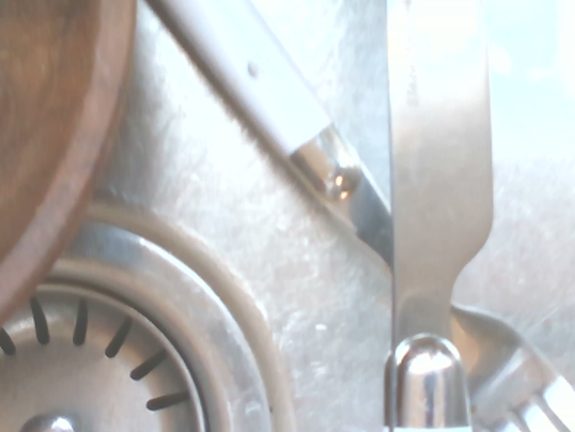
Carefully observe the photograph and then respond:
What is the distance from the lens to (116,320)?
207mm

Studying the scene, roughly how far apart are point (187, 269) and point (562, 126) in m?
0.09

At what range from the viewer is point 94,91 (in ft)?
0.49

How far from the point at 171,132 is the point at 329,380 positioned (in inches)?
2.66

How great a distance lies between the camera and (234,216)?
203 millimetres

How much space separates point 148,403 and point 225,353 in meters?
0.02

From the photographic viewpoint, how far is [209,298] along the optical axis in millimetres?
202

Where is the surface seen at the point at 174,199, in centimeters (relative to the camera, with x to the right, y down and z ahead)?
(-2.6, -0.4, 20.3)

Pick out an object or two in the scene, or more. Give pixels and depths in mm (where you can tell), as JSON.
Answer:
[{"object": "brown bowl", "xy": [38, 228], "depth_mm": 147}, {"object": "fork", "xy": [518, 403], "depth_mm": 192}, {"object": "table knife", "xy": [441, 206]}]

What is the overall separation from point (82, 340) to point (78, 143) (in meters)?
0.07

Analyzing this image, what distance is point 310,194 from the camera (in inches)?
8.03

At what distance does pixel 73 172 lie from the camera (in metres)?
0.15

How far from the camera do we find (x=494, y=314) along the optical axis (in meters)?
0.20

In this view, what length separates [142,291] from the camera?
20.2 centimetres

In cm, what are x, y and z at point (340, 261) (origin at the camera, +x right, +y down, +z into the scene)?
(1.2, 1.1, 20.3)
